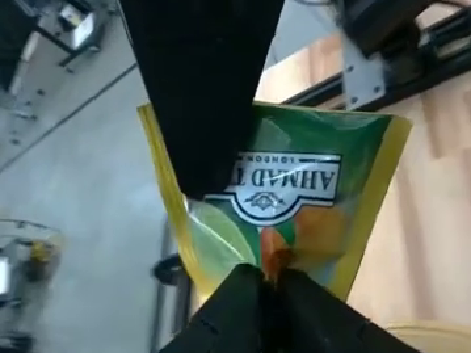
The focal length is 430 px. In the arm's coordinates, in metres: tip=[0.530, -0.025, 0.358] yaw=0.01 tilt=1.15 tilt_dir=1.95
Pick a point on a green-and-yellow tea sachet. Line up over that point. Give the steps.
Green-and-yellow tea sachet: at (316, 180)
Spot straight below the gripper: (273, 285)
Offset right in the picture ≈ 0.025 m
Offset up in the picture ≈ 0.007 m
Picture right, in the arm's axes = (cos(yaw), sin(yaw)) = (cos(0.01), sin(0.01)) = (1.000, 0.010)
Picture up, in the arm's axes = (-sin(yaw), cos(yaw)) = (-0.010, 1.000)
Move = offset right × picture right + offset up × picture up = 0.025 × (1.000, 0.010) + 0.007 × (-0.010, 1.000) = (0.025, 0.007) m
Goal = tip + move = (0.530, -0.025) + (0.025, 0.007) = (0.555, -0.018) m
Distance to move = √(0.025² + 0.007²) = 0.026 m
Lined up before the move (within 0.02 m)? 0.026 ≥ 0.02, so no
